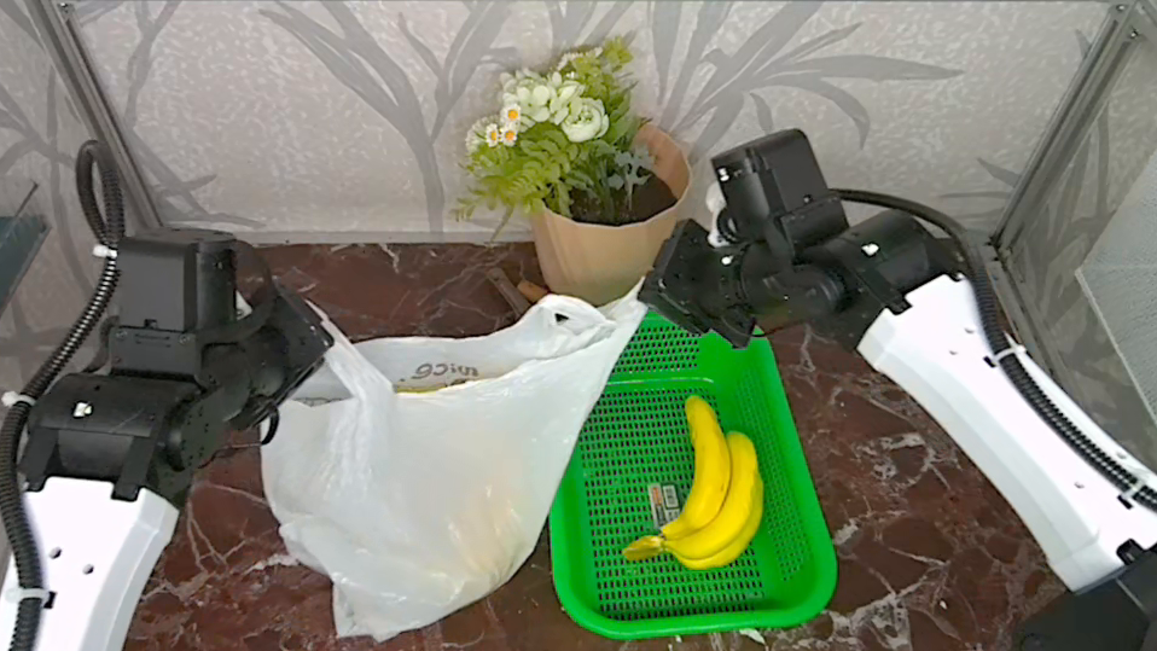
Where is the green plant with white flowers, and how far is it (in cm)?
(565, 134), 92.6 cm
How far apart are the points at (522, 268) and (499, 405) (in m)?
0.43
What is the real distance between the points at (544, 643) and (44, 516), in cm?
55.1
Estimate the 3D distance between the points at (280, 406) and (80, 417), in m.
0.19
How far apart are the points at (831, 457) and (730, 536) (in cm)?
21.3
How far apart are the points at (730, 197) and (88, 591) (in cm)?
45.1
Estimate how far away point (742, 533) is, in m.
0.87
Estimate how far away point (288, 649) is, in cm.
87.5
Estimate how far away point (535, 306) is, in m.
0.78
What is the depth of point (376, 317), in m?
1.14
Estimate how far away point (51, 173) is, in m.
1.02
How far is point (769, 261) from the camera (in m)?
0.62
